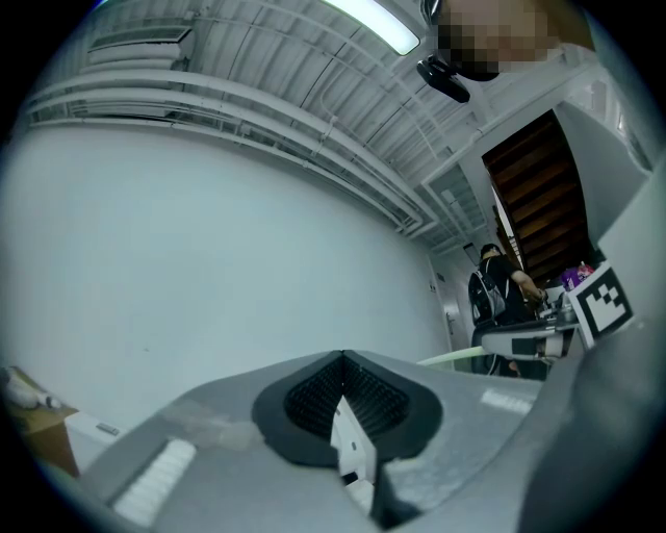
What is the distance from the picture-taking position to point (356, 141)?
129.9 centimetres

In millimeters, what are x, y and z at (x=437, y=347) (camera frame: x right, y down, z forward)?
(1164, 900, 1537)

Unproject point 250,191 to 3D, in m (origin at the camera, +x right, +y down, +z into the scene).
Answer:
(-0.603, -0.548, 0.935)

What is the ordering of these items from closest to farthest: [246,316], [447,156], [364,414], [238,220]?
1. [364,414]
2. [246,316]
3. [238,220]
4. [447,156]

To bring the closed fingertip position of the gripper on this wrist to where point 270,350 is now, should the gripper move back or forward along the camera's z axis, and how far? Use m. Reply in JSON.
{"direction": "forward", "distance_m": 0.535}

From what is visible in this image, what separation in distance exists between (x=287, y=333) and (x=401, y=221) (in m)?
1.886

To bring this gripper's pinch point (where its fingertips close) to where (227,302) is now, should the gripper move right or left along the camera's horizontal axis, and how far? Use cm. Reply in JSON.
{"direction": "left", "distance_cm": 51.4}

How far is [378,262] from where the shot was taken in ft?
4.761

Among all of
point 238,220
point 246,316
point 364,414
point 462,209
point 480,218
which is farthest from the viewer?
point 480,218

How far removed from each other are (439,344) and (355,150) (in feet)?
7.306

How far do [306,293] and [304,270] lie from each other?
14.6cm

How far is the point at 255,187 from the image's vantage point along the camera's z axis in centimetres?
97.2

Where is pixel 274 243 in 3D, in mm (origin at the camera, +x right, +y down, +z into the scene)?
(-382, -163, 899)

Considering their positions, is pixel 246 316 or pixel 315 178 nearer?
pixel 246 316

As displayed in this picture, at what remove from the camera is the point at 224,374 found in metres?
0.488

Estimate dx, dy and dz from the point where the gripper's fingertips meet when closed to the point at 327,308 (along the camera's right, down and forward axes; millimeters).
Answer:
(-70, 181, 819)

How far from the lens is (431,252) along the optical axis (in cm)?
264.9

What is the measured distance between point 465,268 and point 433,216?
272.5 centimetres

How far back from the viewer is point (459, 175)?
1.514 m

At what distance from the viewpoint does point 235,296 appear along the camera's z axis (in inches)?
25.93

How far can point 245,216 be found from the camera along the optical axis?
846mm

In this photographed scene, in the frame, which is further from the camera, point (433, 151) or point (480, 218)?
point (480, 218)

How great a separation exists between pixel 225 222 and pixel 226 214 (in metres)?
0.055

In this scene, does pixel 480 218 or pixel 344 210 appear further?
pixel 480 218

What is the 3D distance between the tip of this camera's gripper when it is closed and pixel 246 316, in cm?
71.0

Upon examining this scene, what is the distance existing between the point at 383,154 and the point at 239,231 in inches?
62.36

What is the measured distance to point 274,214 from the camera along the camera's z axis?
3.211 feet
